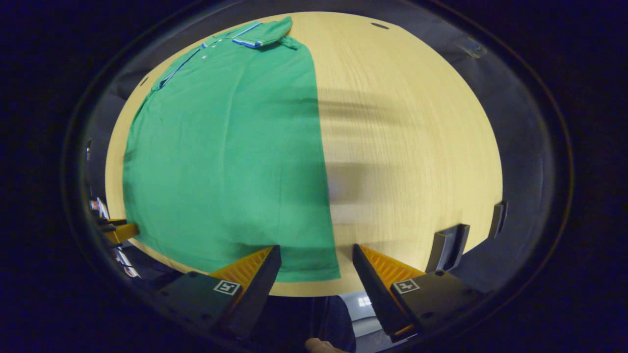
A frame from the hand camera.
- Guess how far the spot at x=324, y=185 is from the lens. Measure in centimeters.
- 12.8 cm
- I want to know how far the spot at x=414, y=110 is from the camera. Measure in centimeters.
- 13.4 cm
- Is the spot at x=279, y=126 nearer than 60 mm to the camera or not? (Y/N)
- N
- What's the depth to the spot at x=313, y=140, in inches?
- 5.1 in
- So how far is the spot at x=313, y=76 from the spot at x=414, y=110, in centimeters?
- 12.1 cm
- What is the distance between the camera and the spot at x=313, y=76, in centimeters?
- 13.5 cm
